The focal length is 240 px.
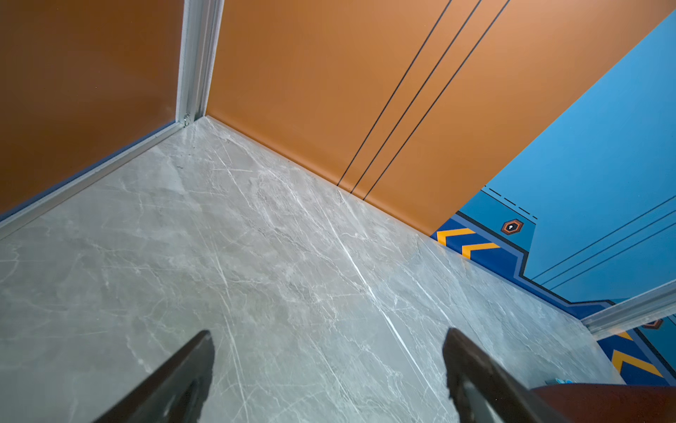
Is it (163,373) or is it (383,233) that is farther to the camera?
(383,233)

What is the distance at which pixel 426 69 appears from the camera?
1.357 feet

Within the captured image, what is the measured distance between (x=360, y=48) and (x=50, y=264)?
47.0 cm

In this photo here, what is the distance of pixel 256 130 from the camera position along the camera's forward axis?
513mm

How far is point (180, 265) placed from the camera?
261mm

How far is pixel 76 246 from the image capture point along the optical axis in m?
0.227

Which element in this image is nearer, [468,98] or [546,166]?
[468,98]

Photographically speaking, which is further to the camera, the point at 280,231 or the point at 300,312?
the point at 280,231

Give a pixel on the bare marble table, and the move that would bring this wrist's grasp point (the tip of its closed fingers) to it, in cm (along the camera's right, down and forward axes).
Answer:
(293, 256), offset (-5.4, 1.7, 24.5)

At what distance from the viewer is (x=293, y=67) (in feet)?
1.434

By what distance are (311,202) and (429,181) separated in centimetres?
27.5

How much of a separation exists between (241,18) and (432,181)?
47.0 cm

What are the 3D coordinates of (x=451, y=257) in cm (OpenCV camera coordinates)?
(28.3, 11.2, 55.6)

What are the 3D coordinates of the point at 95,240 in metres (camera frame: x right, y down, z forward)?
(-0.236, 0.032, 0.238)

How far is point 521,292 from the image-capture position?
61.4 centimetres

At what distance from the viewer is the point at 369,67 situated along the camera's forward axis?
0.422 metres

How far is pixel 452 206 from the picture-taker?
0.559m

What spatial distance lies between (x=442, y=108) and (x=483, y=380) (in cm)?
46.1
